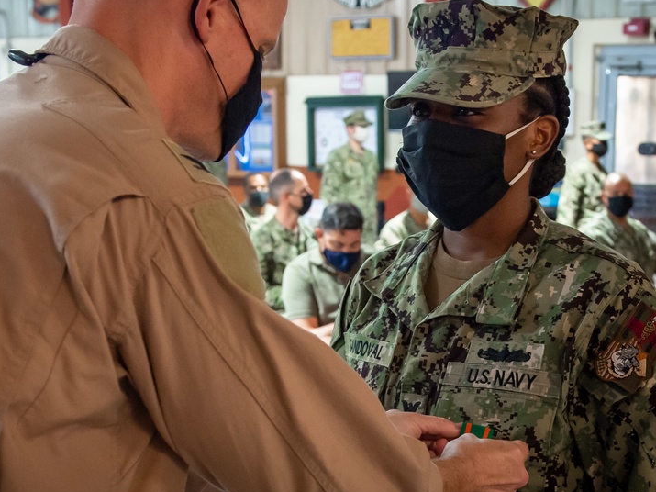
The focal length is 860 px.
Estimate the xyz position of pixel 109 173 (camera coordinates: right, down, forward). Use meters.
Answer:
(-0.24, -0.08, 0.95)

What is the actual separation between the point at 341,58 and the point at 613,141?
110 inches

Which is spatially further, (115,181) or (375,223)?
(375,223)

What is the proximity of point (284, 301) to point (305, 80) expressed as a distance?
4.95m

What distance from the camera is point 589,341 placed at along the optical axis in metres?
1.57

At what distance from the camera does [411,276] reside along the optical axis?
185 cm

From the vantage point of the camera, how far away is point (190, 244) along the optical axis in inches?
38.2

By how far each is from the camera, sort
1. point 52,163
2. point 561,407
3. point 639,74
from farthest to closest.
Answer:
point 639,74
point 561,407
point 52,163

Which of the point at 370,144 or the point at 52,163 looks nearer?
the point at 52,163

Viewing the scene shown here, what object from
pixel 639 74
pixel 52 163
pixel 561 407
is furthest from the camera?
pixel 639 74

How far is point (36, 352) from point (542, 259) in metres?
1.09

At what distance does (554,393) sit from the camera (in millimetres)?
1562

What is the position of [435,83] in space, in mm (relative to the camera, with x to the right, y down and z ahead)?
(211, -321, 1696)

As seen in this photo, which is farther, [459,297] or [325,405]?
[459,297]

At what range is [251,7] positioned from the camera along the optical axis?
1163mm

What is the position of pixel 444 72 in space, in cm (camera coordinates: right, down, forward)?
(23, -35, 172)

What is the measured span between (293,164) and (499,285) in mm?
7733

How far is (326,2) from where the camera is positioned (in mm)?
8826

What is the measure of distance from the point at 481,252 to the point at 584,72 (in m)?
6.46

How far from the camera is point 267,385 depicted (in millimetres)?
1000

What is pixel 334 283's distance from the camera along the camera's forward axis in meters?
4.50

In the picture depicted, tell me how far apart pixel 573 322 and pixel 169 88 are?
0.87m

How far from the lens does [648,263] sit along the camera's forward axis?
5.65m
